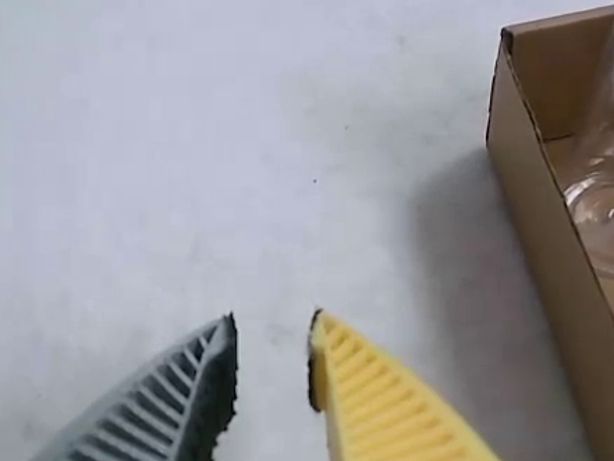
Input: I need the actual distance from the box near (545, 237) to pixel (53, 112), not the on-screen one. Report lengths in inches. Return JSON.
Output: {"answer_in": 8.3}
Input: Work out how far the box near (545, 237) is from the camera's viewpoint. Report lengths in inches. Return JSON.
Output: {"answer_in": 7.2}
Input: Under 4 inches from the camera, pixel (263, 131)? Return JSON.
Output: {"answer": false}
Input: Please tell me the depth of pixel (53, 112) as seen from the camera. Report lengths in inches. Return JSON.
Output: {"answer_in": 10.9}
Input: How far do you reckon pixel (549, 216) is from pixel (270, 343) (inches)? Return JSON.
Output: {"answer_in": 3.8}
